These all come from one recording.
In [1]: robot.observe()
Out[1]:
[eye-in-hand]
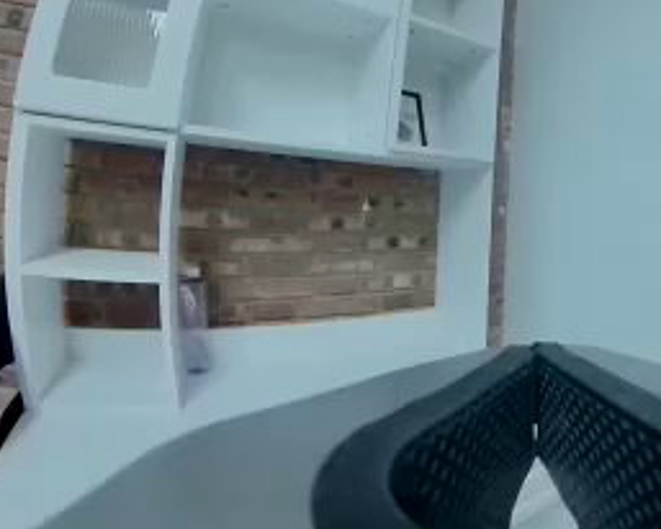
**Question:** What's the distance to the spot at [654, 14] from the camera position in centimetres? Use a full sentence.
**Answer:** From the lens, the spot at [654, 14] is about 60.9 cm away.

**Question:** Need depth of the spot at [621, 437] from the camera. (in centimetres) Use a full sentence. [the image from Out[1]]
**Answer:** The spot at [621, 437] lies at roughly 6.5 cm from the camera.

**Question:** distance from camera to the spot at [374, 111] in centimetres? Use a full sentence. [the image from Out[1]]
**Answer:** The estimated depth of the spot at [374, 111] from the camera is 84.7 cm.

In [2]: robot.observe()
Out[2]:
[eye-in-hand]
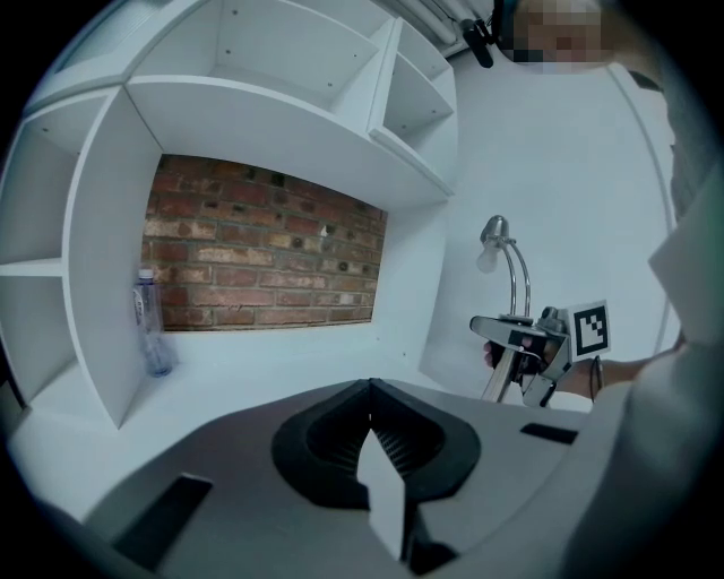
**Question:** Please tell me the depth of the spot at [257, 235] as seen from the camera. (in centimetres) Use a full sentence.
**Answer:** The distance between the lens and the spot at [257, 235] is 42.3 cm.

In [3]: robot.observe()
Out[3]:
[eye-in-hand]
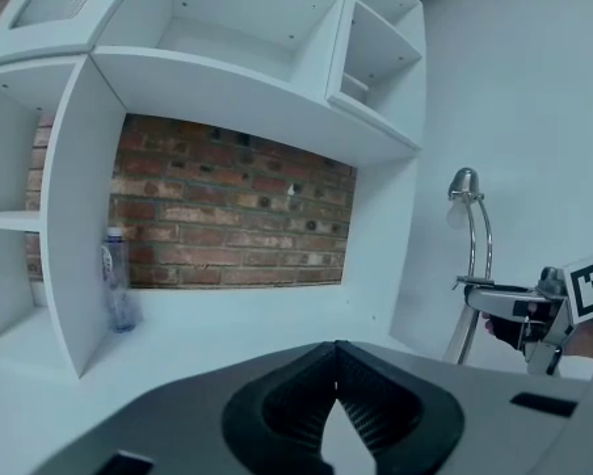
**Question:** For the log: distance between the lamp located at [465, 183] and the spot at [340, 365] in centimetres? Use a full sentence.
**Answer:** Taking depth into account, the lamp located at [465, 183] and the spot at [340, 365] are 36.2 cm apart.

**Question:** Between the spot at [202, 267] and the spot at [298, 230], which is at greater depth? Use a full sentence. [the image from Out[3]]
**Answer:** Looking at the spot at [202, 267] and the spot at [298, 230], the one further back is the spot at [298, 230].

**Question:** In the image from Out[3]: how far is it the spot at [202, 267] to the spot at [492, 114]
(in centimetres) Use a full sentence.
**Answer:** The spot at [492, 114] lies at a distance from the spot at [202, 267] of about 110.9 cm.

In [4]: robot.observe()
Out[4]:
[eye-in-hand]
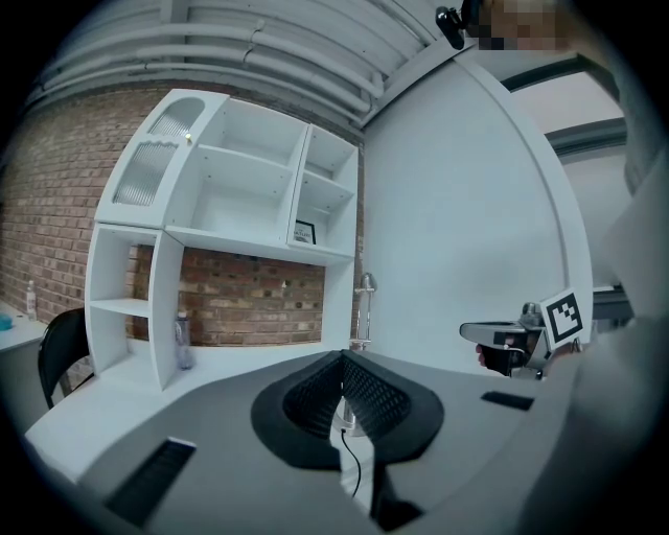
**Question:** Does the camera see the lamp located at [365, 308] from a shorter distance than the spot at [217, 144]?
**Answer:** no

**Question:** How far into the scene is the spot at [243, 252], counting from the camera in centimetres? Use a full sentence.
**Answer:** The estimated depth of the spot at [243, 252] from the camera is 60.9 cm.

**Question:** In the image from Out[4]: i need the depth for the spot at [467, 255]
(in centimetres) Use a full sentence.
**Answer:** From where the picture was taken, the spot at [467, 255] is about 54.3 cm away.

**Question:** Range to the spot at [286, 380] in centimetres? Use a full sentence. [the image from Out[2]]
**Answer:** Seen from the camera, the spot at [286, 380] lies at a depth of 37.8 cm.

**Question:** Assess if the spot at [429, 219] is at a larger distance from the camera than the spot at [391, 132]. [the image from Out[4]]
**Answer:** no

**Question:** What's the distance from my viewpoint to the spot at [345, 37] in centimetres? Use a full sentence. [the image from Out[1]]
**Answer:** The range from the camera to the spot at [345, 37] is 92.0 cm.

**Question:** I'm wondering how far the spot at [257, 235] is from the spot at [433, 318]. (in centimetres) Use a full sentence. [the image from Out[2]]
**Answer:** The estimated distance from the spot at [257, 235] to the spot at [433, 318] is 79.3 cm.

